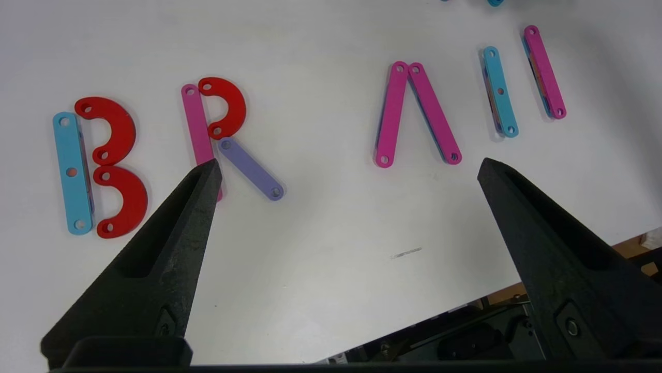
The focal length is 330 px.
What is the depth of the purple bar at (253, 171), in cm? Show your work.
True span ≈ 8.9 cm
Endpoints: (221, 140), (281, 198)
Span in pixels = √((281 - 221)² + (198 - 140)²) = 83 px
Distance from the camera = focal length × true span / span in pixels = 330 × 8.9 / 83 = 35.4 cm
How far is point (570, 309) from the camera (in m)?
0.079
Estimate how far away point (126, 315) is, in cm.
6.8
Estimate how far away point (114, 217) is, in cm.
32.0
